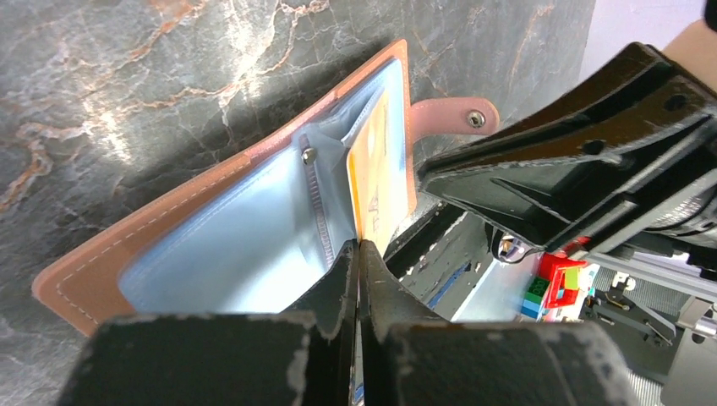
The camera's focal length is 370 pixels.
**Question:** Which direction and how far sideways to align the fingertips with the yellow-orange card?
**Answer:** Right 0.9 cm

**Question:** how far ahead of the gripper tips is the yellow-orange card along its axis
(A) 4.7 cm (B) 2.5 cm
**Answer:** B

